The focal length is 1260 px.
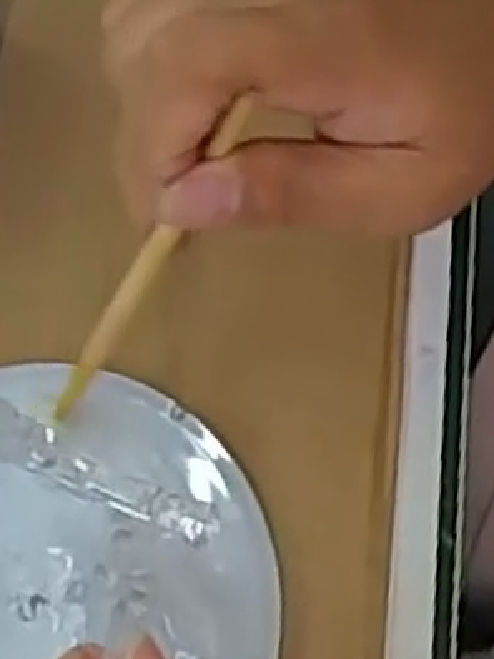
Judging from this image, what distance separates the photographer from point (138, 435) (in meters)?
0.361

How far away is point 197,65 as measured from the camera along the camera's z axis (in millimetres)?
242

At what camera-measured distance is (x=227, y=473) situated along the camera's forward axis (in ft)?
1.183

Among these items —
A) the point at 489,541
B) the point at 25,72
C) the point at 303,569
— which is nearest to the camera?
the point at 303,569

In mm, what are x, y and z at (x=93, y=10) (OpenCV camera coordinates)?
(-50, -105, 404)

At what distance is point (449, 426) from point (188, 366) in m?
0.079

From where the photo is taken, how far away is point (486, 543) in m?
0.510

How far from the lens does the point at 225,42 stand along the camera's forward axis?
243 mm

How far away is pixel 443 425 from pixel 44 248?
13.9cm

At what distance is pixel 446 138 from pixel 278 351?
0.117 meters

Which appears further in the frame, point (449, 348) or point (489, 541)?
point (489, 541)

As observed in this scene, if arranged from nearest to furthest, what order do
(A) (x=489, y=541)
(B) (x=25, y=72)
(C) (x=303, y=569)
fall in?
(C) (x=303, y=569) < (B) (x=25, y=72) < (A) (x=489, y=541)

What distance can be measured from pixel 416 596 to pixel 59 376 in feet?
0.384

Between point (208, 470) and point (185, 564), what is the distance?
26 millimetres

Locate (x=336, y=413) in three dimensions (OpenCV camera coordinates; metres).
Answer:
(0.026, 0.024, 0.369)

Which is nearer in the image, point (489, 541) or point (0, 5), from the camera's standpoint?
point (0, 5)

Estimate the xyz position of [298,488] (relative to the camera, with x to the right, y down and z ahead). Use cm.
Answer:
(1.4, 4.4, 36.1)

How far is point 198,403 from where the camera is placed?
367 mm

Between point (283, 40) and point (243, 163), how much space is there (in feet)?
0.098

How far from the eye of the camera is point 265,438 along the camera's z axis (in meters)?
0.364

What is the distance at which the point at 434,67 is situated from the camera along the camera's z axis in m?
0.261

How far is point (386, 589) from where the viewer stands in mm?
362
